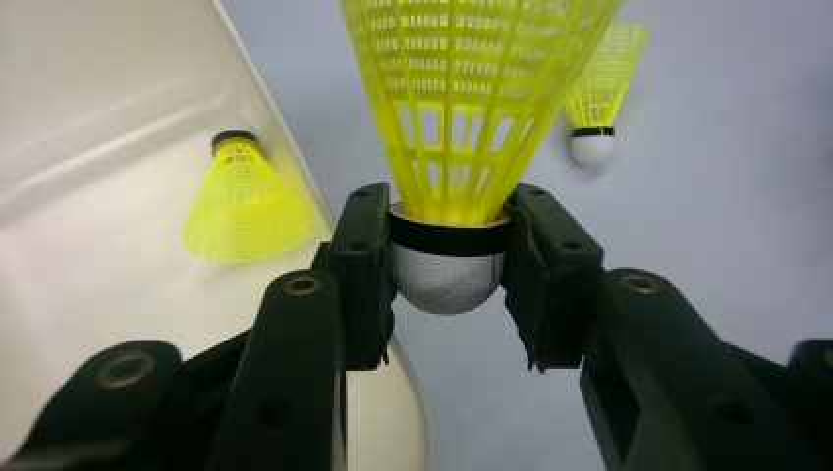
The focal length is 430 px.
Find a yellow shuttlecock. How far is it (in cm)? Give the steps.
Location: (250, 220)
Opposite edges: (203, 187), (311, 224)
Apparent size = √((311 - 203)² + (224 - 187)²) = 114 px
Physical size ≈ 5.9 cm
Distance from the camera = focal length · physical size / apparent size = 430 · 5.9 / 114 = 22.3 cm
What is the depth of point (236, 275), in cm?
24.8
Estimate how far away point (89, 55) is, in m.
0.263
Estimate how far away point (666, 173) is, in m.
0.291
